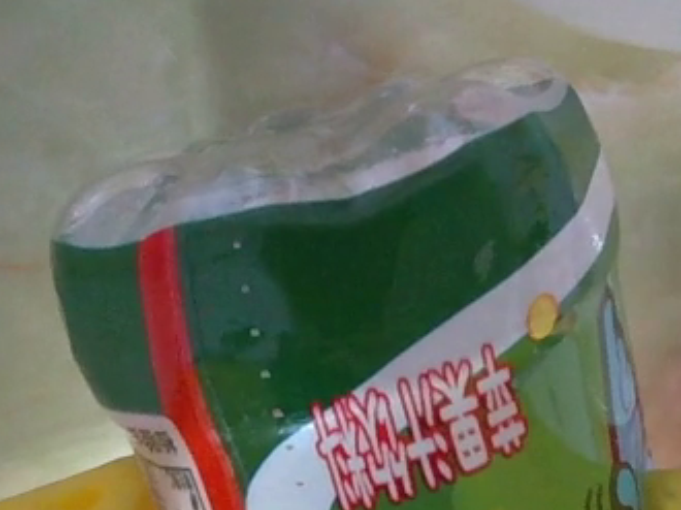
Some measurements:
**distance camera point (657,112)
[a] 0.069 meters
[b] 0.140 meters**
b

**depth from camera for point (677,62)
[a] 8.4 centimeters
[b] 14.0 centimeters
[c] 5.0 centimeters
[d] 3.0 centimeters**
b

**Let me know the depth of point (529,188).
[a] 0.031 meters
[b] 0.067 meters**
b

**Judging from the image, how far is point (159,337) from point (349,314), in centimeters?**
1.5 centimeters

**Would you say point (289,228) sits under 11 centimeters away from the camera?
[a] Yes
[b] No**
a

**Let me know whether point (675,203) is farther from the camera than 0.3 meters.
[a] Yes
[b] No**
b

